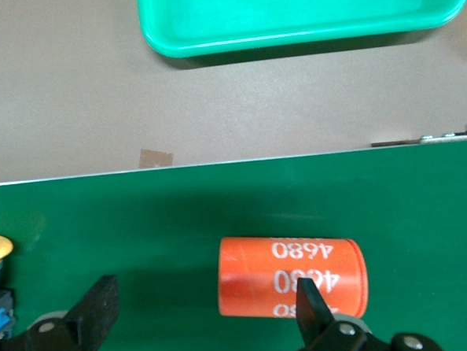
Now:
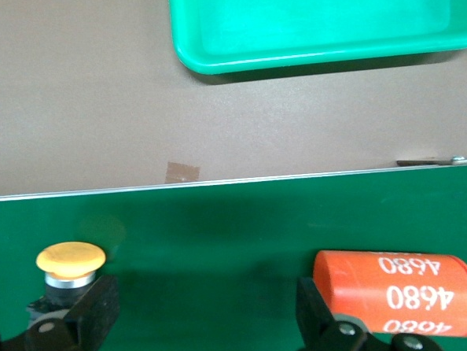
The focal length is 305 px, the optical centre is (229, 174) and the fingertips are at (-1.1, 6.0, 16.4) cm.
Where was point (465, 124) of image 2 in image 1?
[439, 105]
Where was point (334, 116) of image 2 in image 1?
[308, 99]
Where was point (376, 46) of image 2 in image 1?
[346, 26]
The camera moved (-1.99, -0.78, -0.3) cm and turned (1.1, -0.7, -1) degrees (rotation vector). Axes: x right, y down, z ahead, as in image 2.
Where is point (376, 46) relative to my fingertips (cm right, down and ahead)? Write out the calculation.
In image 1: (346, 26)
Lens distortion: small
Without the rotation = (346, 26) rotated by (-1.1, 0.7, 1) degrees = (352, 35)
Disparity in x = 352 - 376 = -24 px
Pixels from centre = 352 - 229 = 123 px
Depth = (focal length * move right - pixels from centre * move ahead) / disparity = (305 * (-1.99) - 123 * (-0.3)) / (-24) = (-606.95 - (-36.9)) / (-24) = -570.05 / (-24) = 23.8 cm
Right of the camera = (x - centre x) * depth / focal length = (376 - 229) * 23.8 / 305 = 11.5 cm
Down from the camera = (y - centre y) * depth / focal length = (46 - 174) * 23.8 / 305 = -10.0 cm
Offset = (right, down, depth) - fingertips = (11.5, -10.0, 23.8) - (-1.1, 6.0, 16.4) = (12.6, -16.0, 7.4) cm
Between the fingers? no
